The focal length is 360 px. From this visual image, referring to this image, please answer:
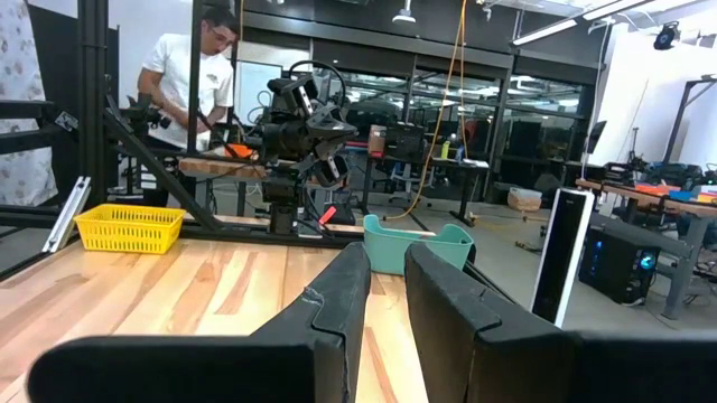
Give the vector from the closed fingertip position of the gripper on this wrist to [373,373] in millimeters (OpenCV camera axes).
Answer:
(8, 173, 289)

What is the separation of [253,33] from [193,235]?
398.0cm

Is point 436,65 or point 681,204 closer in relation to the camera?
point 681,204

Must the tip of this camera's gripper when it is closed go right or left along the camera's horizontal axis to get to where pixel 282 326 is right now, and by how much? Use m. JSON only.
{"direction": "left", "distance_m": 0.023}

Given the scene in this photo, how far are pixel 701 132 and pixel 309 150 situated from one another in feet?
16.23

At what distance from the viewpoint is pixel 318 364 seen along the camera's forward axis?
0.04 m

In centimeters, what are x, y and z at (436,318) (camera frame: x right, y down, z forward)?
(1.7, 2.6, 7.9)

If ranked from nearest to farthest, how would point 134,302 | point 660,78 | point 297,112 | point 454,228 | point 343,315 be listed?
point 343,315 → point 134,302 → point 297,112 → point 454,228 → point 660,78

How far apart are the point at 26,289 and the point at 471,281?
0.62 meters

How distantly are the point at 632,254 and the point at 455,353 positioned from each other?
3.27 metres

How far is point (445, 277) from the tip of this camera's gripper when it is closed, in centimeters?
2.9

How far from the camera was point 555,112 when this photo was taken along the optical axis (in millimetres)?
4641

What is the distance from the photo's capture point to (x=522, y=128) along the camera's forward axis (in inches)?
184.14

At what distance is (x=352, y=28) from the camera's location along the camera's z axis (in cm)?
418.2

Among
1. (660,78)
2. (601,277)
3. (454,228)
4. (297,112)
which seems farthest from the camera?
(660,78)

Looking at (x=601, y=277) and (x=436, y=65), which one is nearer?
(x=601, y=277)

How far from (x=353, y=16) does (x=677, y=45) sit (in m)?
3.60

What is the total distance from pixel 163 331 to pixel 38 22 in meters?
3.78

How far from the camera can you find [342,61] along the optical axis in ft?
13.95

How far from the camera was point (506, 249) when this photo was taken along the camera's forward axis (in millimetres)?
3530

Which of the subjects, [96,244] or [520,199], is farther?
[520,199]

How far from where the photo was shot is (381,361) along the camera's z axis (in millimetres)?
422

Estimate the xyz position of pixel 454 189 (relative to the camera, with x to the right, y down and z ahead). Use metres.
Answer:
(1.244, -0.110, 4.641)

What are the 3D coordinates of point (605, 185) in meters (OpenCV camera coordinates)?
(2.253, -0.118, 3.272)

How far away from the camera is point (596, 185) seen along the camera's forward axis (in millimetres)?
3323

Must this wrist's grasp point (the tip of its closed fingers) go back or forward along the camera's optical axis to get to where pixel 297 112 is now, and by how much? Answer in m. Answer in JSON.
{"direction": "forward", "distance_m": 0.490}

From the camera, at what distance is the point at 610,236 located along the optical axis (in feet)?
9.19
